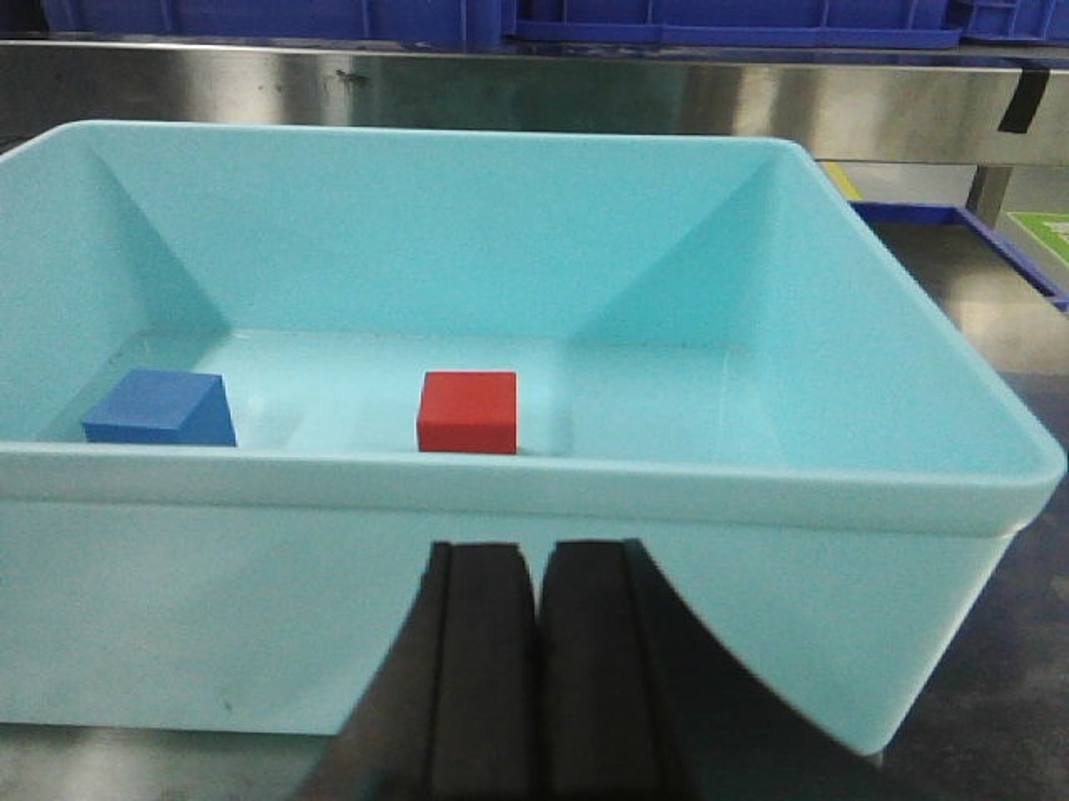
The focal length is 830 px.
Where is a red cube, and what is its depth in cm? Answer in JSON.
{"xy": [470, 409], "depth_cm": 29.6}
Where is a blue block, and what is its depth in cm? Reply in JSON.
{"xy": [157, 408], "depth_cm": 29.6}
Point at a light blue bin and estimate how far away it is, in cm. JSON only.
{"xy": [752, 401], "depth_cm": 37.3}
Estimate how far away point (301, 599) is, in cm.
21.2
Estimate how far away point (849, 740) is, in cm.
23.5
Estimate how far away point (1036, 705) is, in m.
0.26
